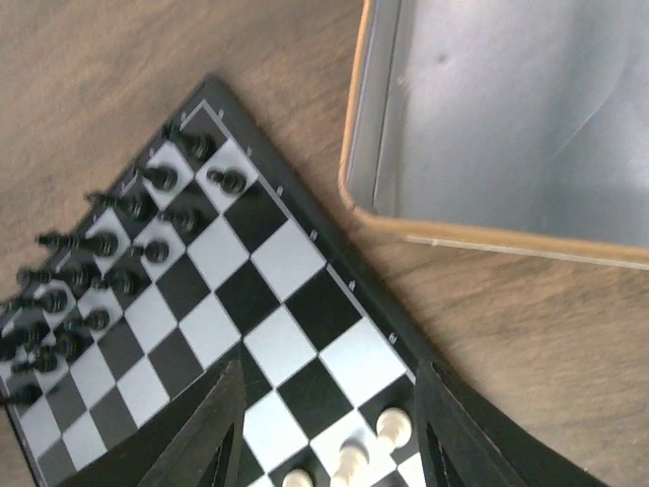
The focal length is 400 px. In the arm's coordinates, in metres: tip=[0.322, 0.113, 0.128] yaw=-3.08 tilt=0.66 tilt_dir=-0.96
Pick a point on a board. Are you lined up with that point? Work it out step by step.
Board: pixel (267, 286)
Going straight down, the gripper lands at: (407, 338)
Gap right in the image: about -0.075 m
Gap up in the image: about 0.025 m
Image right, in the arm's axes = (cos(yaw), sin(yaw)) = (cos(-3.08), sin(-3.08)) = (-0.998, -0.062)
Image up, in the arm's axes = (-sin(yaw), cos(yaw)) = (0.062, -0.998)
Move = gap right * image right + gap up * image up = -0.075 * (-0.998, -0.062) + 0.025 * (0.062, -0.998) = (0.076, -0.020) m
New position = tip + move = (0.322, 0.113) + (0.076, -0.020) = (0.398, 0.093) m
Length of the move = sqrt(0.076^2 + (-0.020)^2) = 0.079 m
Lined up (within 0.02 m)? 0.079 >= 0.02, so no
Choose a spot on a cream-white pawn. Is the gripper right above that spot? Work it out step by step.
Cream-white pawn: pixel (392, 425)
Going straight down, the gripper lands at: (407, 338)
Gap right in the image: about -0.006 m
Gap up in the image: about -0.038 m
Image right, in the arm's axes = (cos(yaw), sin(yaw)) = (cos(-3.08), sin(-3.08)) = (-0.998, -0.062)
Image up, in the arm's axes = (-sin(yaw), cos(yaw)) = (0.062, -0.998)
Move = gap right * image right + gap up * image up = -0.006 * (-0.998, -0.062) + (-0.038) * (0.062, -0.998) = (0.004, 0.038) m
New position = tip + move = (0.322, 0.113) + (0.004, 0.038) = (0.326, 0.151) m
Length of the move = sqrt(0.004^2 + 0.038^2) = 0.038 m
Lined up (within 0.02 m)? 0.038 >= 0.02, so no
